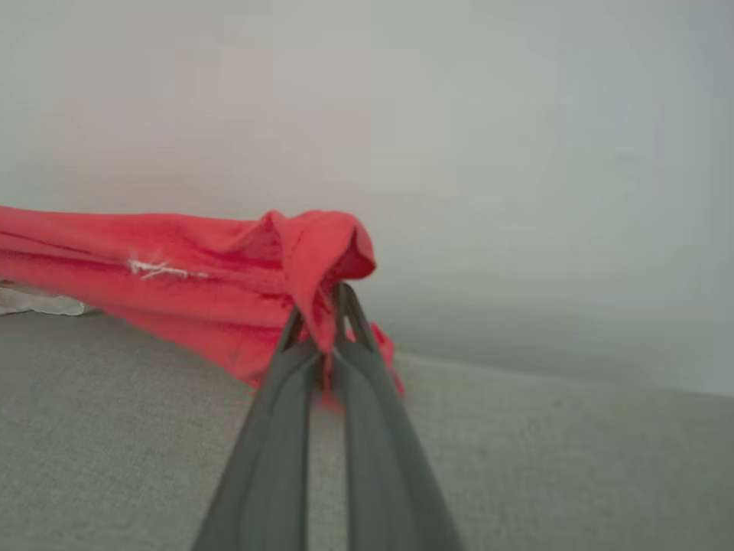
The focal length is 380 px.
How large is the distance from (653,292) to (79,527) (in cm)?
48.6

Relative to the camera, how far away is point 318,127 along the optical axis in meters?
0.296

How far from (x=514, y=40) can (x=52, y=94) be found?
0.370m

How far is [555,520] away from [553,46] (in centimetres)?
27.4

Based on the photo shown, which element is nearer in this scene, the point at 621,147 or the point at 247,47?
the point at 247,47

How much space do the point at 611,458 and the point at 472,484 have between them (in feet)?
0.252

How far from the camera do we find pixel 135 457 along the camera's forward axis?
0.592 ft

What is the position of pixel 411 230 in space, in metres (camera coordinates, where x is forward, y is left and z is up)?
(0.362, -0.042, 0.043)

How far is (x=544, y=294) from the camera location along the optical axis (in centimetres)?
40.3

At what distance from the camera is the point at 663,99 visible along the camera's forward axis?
271 millimetres

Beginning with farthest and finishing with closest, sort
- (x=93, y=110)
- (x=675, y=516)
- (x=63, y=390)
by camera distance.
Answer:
(x=93, y=110) > (x=63, y=390) > (x=675, y=516)

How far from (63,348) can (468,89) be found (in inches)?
13.39

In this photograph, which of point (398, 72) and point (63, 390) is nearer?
point (63, 390)

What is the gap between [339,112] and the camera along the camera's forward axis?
28.8 centimetres

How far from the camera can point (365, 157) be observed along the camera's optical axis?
1.025ft

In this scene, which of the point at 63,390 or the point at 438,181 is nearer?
the point at 63,390

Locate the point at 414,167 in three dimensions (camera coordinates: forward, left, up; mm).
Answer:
(318, -39, 90)

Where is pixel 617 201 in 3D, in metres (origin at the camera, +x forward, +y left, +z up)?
(0.328, -0.205, 0.061)

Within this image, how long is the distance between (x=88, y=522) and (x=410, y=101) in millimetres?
320

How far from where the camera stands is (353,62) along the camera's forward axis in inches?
10.37

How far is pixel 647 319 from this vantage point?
0.416m

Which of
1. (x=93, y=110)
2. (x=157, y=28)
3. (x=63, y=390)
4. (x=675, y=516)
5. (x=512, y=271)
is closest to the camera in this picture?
(x=675, y=516)

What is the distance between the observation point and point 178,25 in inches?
9.78
